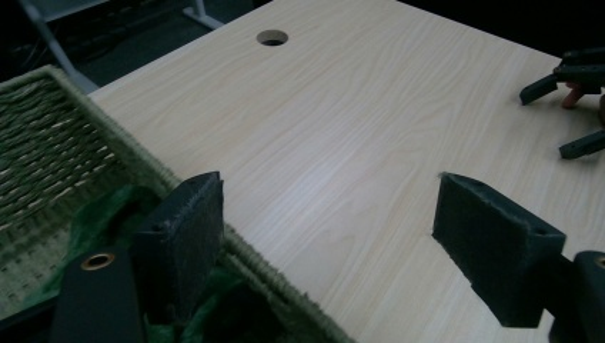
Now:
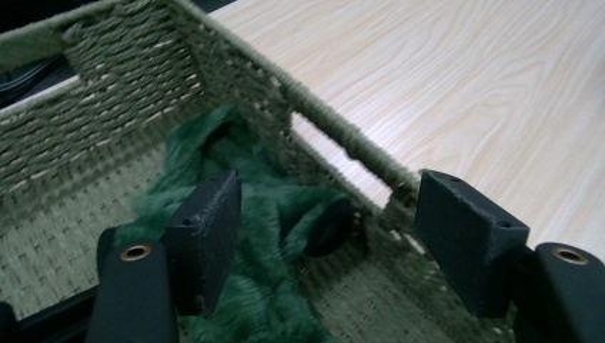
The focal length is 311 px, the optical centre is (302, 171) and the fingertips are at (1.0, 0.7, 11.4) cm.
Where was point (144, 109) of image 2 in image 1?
[50, 187]
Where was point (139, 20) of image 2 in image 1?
[28, 105]
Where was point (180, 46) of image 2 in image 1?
[83, 122]
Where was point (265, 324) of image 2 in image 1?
out of view
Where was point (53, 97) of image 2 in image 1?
out of view
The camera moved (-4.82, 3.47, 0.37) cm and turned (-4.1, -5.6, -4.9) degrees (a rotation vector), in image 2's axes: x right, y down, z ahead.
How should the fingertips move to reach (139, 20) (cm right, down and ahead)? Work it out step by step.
In image 1: (28, 105)
Lens distortion: small
Corrected for the turn = (28, 105) rotated by (4.1, 5.6, 4.9) degrees = (80, 66)
Disparity in x = 80 - 139 = -59 px
Pixels from centre = 80 - 302 = -222 px
Depth = (focal length × move right - pixels from centre × move ahead) / disparity = (311 × (-4.82) - (-222) × 0.37) / (-59) = (-1499.02 - (-82.14)) / (-59) = -1416.88 / (-59) = 24.0 cm
Right of the camera ≈ -12.7 cm
Down from the camera ≈ -11.8 cm
From the fingertips = (right, down, depth) - fingertips = (-12.7, -11.8, 24.0) - (1.0, 0.7, 11.4) = (-13.7, -12.5, 12.6) cm
If I closed now, would that point be between the fingertips? no
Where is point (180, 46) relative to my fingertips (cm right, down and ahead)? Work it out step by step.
In image 1: (83, 122)
Lens distortion: small
Corrected for the turn = (83, 122) rotated by (4.1, 5.6, 4.9) degrees = (128, 86)
Disparity in x = 128 - 180 = -52 px
Pixels from centre = 128 - 302 = -174 px
Depth = (focal length × move right - pixels from centre × move ahead) / disparity = (311 × (-4.82) - (-174) × 0.37) / (-52) = (-1499.02 - (-64.38)) / (-52) = -1434.64 / (-52) = 27.6 cm
Right of the camera = (x - centre x) × depth / focal length = (180 - 302) × 27.6 / 311 = -10.8 cm
Down from the camera = (y - centre y) × depth / focal length = (46 - 171) × 27.6 / 311 = -11.1 cm
From the fingertips = (right, down, depth) - fingertips = (-10.8, -11.1, 27.6) - (1.0, 0.7, 11.4) = (-11.8, -11.8, 16.2) cm
If I closed now, would that point be between the fingertips? no
